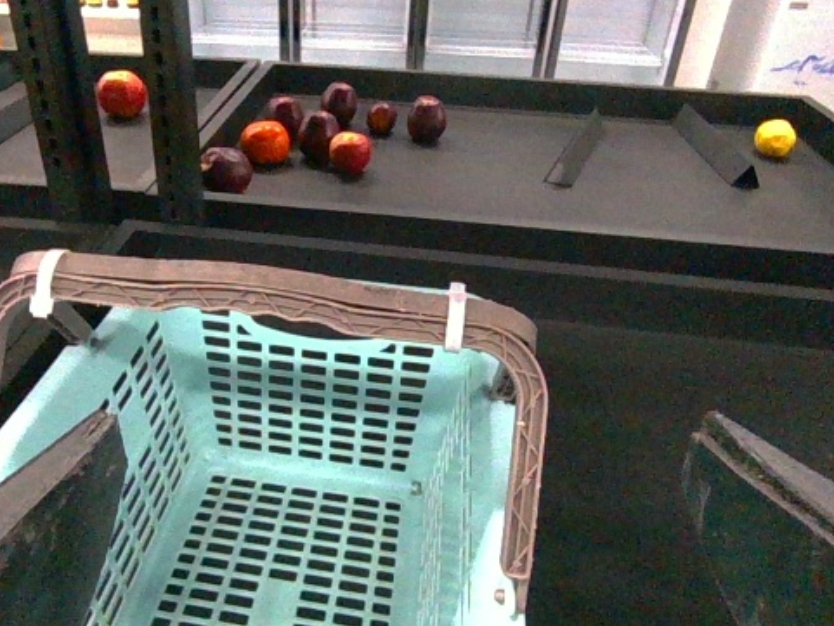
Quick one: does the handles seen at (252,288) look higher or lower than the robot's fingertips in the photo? higher
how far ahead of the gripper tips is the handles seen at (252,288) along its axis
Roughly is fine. 22 cm
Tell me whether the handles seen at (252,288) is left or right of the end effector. left
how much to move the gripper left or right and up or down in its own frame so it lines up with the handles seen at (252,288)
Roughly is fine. left by 5 cm, then down by 10 cm
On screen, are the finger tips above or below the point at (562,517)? above
